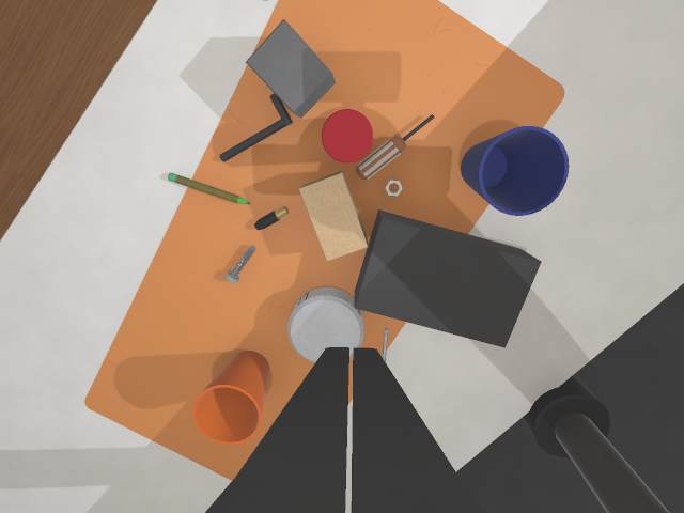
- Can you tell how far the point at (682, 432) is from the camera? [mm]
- About 504 millimetres.
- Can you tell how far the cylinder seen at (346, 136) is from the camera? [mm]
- About 336 millimetres.
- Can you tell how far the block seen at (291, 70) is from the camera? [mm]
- About 350 millimetres.
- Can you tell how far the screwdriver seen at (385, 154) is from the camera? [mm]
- About 406 millimetres.
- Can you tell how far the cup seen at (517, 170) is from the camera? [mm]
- About 395 millimetres.
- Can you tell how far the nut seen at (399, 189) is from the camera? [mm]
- About 423 millimetres.
